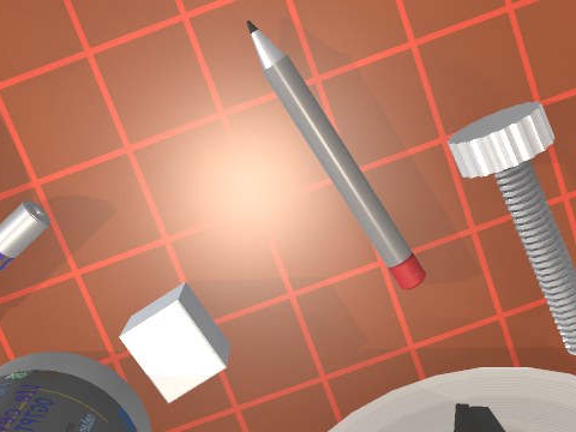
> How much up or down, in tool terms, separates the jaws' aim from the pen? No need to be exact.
up 30 millimetres
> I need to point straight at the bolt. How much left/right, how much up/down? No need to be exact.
right 84 millimetres / up 16 millimetres
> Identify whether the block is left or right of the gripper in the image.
left
